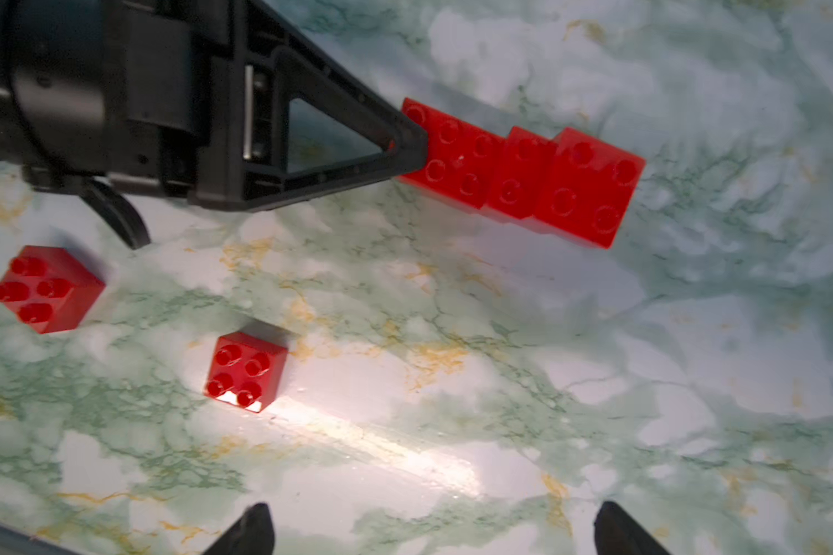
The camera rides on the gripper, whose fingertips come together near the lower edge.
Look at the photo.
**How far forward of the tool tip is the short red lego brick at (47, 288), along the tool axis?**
4.4 inches ahead.

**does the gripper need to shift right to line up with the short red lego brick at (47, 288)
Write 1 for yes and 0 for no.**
0

